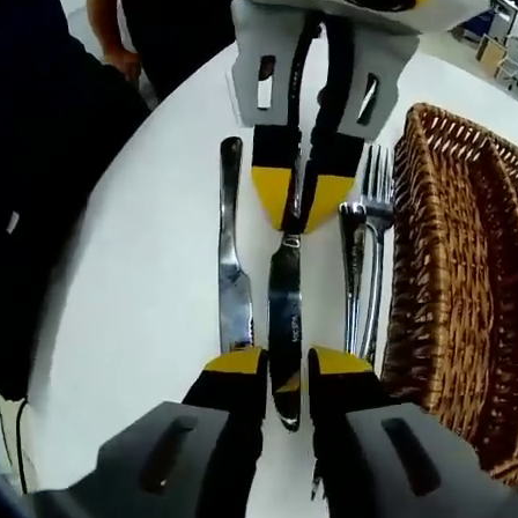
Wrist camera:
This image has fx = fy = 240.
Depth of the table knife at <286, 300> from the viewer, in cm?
13.4 cm
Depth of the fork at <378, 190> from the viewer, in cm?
16.9 cm
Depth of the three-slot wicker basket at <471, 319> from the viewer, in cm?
12.0 cm
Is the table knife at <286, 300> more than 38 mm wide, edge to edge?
no
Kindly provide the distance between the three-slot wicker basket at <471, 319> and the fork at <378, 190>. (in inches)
4.5 in
